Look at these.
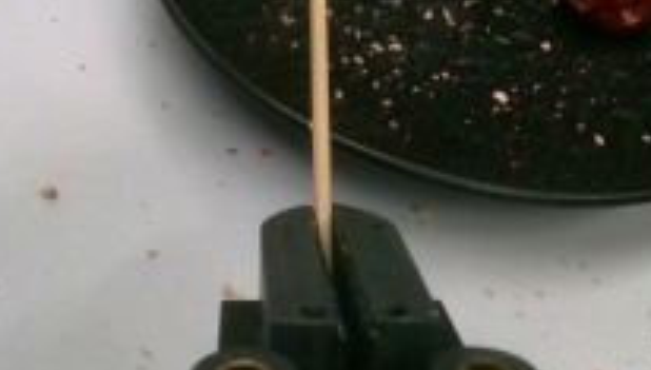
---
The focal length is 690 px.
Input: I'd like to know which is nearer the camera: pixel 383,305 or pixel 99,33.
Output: pixel 383,305
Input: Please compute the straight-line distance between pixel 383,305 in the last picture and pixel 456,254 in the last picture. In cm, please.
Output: 11.0
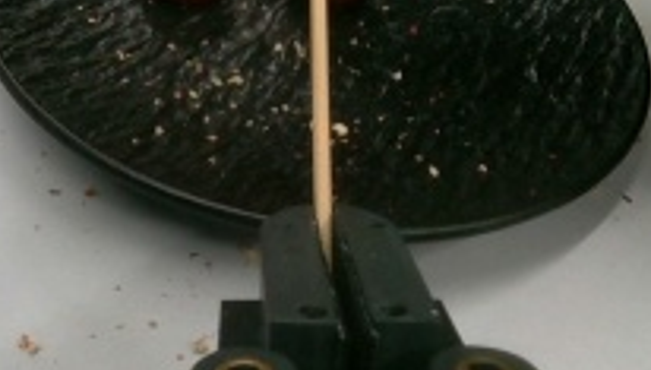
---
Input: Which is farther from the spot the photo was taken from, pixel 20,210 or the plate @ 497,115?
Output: plate @ 497,115
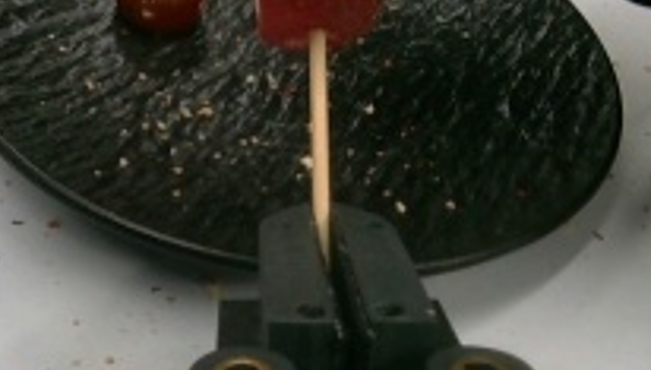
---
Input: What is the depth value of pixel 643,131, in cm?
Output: 25.3
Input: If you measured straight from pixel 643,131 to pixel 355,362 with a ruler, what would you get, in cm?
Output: 20.6
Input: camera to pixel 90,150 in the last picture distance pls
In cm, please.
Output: 17.1
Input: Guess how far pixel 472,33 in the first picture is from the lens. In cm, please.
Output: 22.9
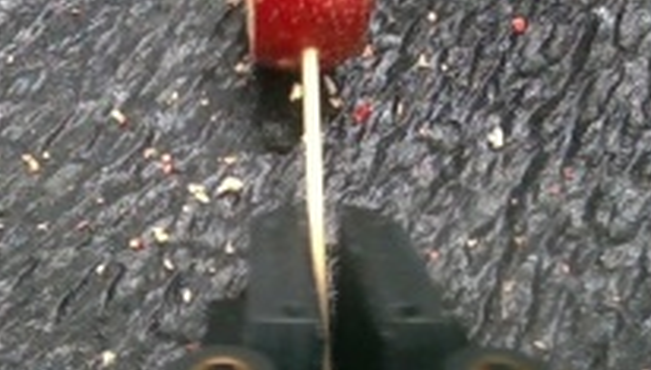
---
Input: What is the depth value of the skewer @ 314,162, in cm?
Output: 12.3
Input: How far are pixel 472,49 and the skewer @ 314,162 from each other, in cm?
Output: 4.3
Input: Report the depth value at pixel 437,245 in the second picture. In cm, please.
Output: 18.7
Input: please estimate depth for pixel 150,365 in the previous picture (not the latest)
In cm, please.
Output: 15.1
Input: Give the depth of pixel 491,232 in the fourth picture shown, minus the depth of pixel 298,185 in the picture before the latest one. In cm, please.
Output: -5.9
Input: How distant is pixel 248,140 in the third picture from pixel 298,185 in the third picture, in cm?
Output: 2.3
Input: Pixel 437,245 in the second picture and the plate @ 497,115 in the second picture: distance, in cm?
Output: 4.7
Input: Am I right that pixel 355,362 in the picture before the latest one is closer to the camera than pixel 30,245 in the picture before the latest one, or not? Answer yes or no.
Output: Yes.
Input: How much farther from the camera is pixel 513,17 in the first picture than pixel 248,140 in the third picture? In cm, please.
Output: 4.2
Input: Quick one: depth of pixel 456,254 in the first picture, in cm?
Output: 18.1
